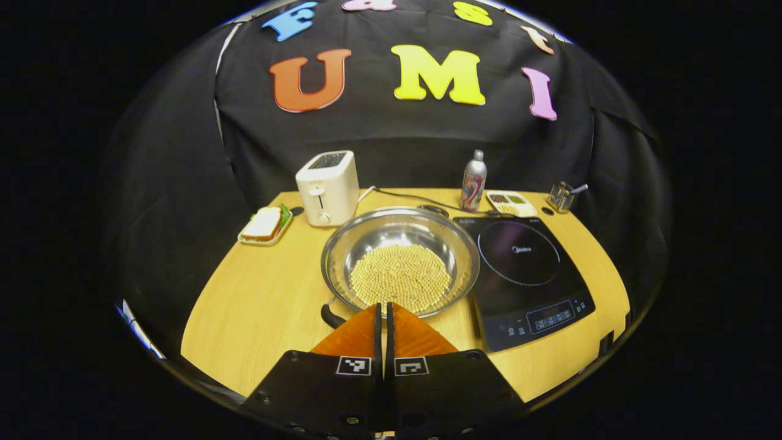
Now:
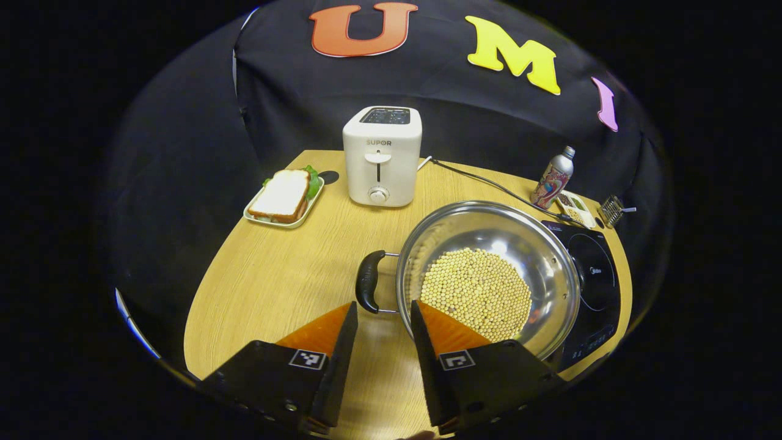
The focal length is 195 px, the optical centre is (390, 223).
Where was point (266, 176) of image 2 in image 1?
[252, 212]
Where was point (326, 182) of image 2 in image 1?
[294, 214]
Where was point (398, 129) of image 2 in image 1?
[333, 170]
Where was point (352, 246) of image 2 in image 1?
[310, 255]
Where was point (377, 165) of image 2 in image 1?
[319, 197]
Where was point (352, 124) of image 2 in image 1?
[302, 171]
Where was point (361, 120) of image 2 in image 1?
[310, 167]
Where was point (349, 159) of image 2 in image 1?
[302, 196]
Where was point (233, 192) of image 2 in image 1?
[228, 228]
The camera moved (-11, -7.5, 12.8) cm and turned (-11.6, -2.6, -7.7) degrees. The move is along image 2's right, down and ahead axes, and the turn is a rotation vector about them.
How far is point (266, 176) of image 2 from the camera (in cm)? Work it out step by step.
Match in image 1: (252, 212)
Lens distortion: too large to triangulate
Depth ≈ 62.9 cm
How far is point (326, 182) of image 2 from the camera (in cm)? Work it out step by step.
Match in image 1: (294, 214)
Lens distortion: too large to triangulate
Depth ≈ 40.0 cm
